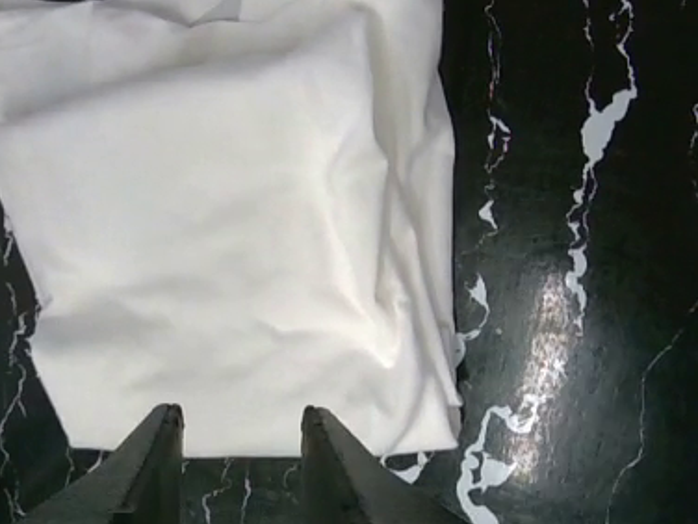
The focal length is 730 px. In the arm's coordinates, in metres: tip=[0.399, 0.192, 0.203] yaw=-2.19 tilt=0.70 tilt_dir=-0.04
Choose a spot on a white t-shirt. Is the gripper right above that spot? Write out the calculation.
White t-shirt: pixel (214, 147)
Spot straight below the gripper: (421, 261)
Gap right in the image ≈ -0.089 m
Gap up in the image ≈ 0.045 m
Image right, in the arm's axes = (cos(yaw), sin(yaw)) = (cos(-2.19), sin(-2.19)) = (-0.580, -0.814)
Image up, in the arm's axes = (-sin(yaw), cos(yaw)) = (0.814, -0.580)
Move = gap right × image right + gap up × image up = -0.089 × (-0.580, -0.814) + 0.045 × (0.814, -0.580) = (0.088, 0.046) m
Target = tip + move = (0.399, 0.192) + (0.088, 0.046) = (0.487, 0.238) m
Length of the move = √(0.088² + 0.046²) = 0.099 m
Lined up (within 0.02 m)? 0.099 ≥ 0.02, so no
